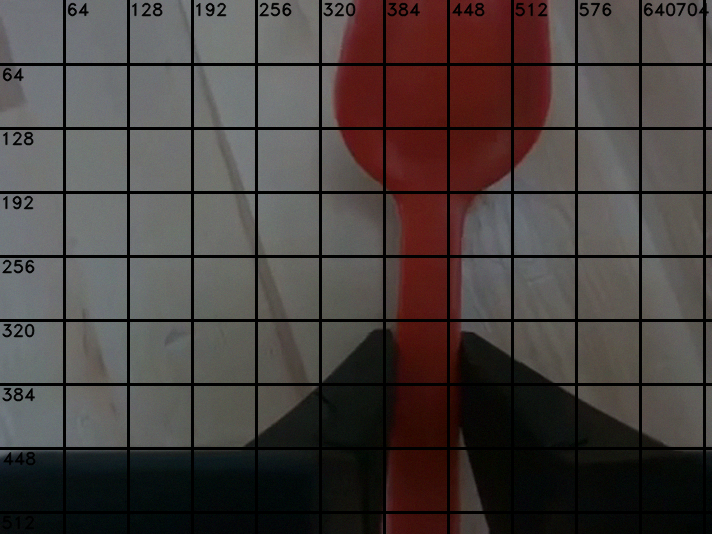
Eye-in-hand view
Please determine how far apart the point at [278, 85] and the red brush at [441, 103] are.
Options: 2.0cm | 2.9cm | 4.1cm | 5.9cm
4.1cm
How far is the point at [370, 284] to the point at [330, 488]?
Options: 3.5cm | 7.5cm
7.5cm
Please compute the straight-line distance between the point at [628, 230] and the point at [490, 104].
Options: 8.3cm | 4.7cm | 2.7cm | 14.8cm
4.7cm
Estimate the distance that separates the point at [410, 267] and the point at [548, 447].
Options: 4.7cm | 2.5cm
4.7cm
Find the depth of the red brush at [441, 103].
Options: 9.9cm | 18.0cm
9.9cm
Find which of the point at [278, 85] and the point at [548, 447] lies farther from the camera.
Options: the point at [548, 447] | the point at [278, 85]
the point at [278, 85]
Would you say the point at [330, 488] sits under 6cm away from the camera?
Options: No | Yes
Yes
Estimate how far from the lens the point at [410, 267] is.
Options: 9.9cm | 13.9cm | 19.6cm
9.9cm
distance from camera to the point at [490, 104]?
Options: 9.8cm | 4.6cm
9.8cm
